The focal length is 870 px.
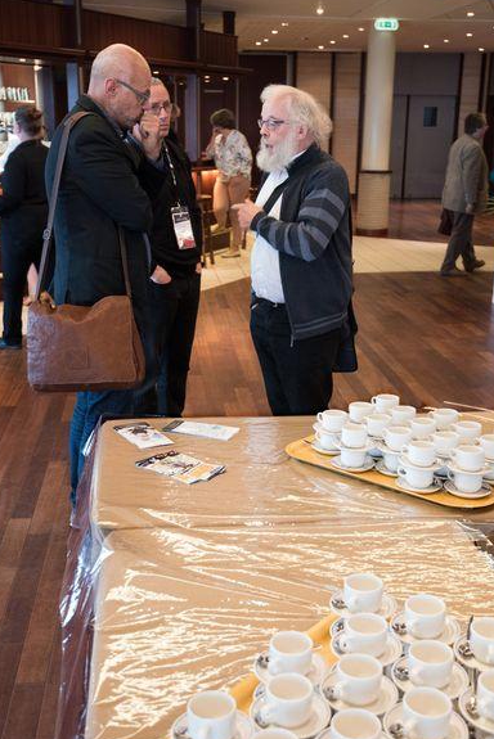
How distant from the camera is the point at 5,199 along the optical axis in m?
5.76

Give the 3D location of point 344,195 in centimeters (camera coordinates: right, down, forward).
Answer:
(33, -59, 297)

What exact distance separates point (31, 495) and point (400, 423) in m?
2.16

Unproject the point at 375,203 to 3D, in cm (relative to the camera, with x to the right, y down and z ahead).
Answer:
(193, -250, 1314)

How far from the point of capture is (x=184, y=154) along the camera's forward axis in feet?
12.5

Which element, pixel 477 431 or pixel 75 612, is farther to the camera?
pixel 477 431

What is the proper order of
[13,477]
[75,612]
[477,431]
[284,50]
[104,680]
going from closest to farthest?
[104,680], [75,612], [477,431], [13,477], [284,50]

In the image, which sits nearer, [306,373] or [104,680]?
[104,680]

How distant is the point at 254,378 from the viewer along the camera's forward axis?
18.7 feet

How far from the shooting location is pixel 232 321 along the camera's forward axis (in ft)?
24.2

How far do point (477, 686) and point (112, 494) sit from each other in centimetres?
101

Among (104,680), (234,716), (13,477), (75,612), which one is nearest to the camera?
(234,716)

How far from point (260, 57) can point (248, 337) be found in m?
12.6

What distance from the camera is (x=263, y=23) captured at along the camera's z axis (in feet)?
43.4

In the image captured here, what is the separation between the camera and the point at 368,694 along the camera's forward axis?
116 centimetres

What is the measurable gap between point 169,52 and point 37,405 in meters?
7.19

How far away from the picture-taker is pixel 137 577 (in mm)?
1608

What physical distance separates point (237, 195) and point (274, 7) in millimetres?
2761

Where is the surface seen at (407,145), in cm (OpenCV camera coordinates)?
(356, -496, 1934)

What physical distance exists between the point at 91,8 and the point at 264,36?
4383 mm

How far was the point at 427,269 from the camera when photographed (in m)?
10.3

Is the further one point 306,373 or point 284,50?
point 284,50

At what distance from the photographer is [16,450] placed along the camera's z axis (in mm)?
4383
